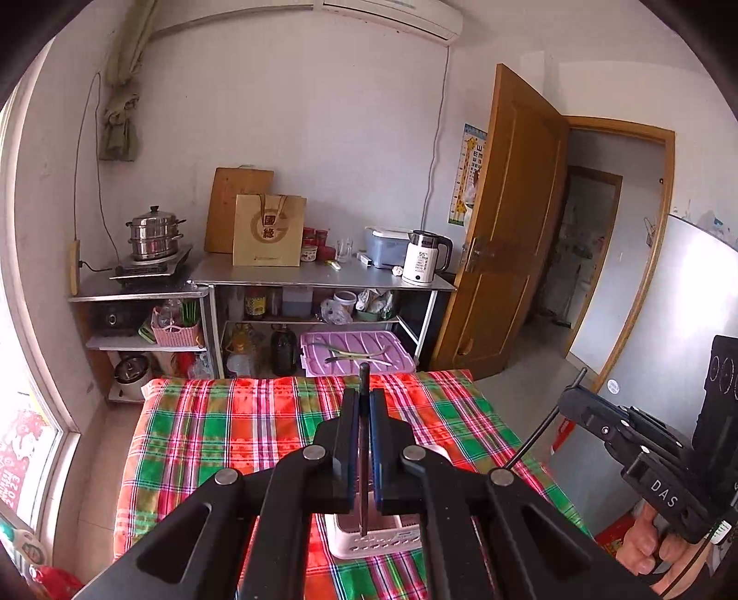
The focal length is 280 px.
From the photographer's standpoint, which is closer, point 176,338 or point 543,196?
point 176,338

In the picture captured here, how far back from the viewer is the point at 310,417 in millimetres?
518

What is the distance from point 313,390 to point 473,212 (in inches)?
43.56

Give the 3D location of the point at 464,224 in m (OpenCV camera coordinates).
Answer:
(0.643, -0.641, 1.691)

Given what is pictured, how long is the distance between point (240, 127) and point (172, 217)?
1.870 ft

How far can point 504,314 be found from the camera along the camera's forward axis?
167.4cm

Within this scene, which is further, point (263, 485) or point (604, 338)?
point (604, 338)

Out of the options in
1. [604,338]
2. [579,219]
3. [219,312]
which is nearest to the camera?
[219,312]

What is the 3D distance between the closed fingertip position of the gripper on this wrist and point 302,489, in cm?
6.8

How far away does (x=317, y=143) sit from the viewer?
4.040 feet

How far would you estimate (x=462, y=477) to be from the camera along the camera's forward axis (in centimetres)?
7.0

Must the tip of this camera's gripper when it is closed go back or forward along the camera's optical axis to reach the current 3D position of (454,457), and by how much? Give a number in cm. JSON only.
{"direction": "forward", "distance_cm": 34.7}

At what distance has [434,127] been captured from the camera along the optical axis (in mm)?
1331

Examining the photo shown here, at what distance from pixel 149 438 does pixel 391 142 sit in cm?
162.4

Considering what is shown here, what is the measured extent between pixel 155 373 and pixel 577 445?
6.746ft

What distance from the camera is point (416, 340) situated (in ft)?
4.857

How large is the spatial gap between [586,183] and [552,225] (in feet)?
5.797

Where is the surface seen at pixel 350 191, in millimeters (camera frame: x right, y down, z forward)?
(-79, -705, 1404)

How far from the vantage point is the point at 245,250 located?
1125 millimetres

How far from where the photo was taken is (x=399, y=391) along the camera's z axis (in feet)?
2.066

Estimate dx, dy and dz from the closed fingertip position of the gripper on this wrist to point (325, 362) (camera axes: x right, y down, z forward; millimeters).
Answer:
(-184, 147, 1177)

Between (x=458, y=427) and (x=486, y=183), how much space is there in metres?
1.113

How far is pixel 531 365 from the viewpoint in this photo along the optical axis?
2233mm

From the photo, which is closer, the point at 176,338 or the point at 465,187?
the point at 176,338

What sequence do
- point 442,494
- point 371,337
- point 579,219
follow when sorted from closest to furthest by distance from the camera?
1. point 442,494
2. point 371,337
3. point 579,219

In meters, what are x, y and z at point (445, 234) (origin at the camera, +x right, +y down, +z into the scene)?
(0.511, -0.568, 1.705)

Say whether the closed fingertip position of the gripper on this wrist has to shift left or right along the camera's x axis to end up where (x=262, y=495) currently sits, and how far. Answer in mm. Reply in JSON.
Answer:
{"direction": "left", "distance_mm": 29}
